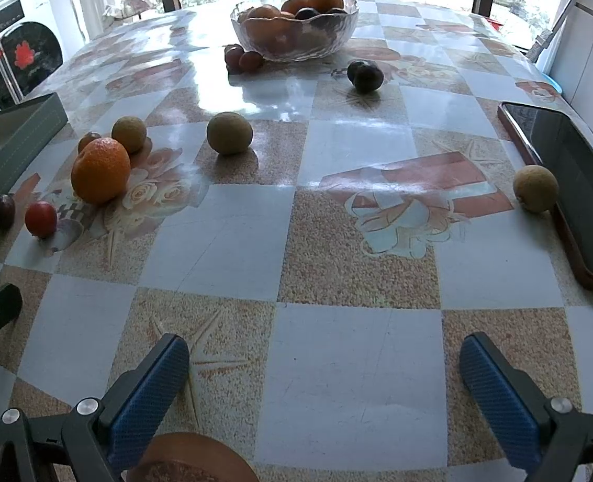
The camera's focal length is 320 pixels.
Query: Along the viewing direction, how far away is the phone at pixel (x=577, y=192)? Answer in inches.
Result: 5.4 in
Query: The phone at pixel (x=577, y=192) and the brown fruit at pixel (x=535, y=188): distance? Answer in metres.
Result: 0.044 m
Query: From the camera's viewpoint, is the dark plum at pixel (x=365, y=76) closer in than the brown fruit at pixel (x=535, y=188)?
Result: no
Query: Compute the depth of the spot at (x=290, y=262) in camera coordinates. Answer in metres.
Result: 0.137 m
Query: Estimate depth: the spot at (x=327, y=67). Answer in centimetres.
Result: 25.3 cm
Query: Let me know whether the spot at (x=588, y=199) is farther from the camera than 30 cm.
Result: no
